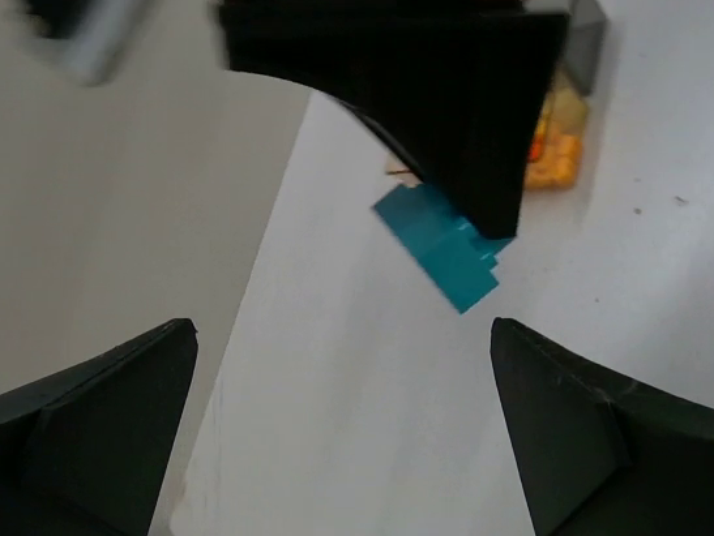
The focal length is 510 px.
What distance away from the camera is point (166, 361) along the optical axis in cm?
13.1

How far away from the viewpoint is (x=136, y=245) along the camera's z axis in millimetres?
616

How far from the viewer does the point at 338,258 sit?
590 mm

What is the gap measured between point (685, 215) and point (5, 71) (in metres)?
0.609

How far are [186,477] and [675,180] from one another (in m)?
0.678

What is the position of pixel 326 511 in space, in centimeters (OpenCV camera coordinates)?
(-3.0, 24.3, 50.3)

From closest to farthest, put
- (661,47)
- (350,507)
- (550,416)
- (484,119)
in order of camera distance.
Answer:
(550,416) < (484,119) < (661,47) < (350,507)

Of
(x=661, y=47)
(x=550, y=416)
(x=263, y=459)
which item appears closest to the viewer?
(x=550, y=416)

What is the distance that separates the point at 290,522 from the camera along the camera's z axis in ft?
1.757

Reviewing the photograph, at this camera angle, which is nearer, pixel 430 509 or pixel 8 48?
pixel 430 509

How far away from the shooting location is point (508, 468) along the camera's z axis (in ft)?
1.259

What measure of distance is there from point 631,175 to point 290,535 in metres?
0.470

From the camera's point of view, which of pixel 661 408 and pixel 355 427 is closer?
pixel 661 408

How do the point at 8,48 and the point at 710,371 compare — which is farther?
the point at 8,48

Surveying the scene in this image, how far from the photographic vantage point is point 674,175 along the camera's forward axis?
1.163ft

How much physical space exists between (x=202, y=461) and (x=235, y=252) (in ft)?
0.939

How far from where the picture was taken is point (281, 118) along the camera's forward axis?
2.322ft

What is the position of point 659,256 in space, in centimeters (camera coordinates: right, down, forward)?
(20.8, -0.8, 34.7)

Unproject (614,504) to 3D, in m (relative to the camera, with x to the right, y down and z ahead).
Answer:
(0.040, 0.037, 0.079)

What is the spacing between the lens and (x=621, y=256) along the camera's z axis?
36.5cm

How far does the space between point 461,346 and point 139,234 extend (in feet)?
1.338

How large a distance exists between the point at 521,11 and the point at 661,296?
0.265 m

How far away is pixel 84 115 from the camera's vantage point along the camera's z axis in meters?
0.551
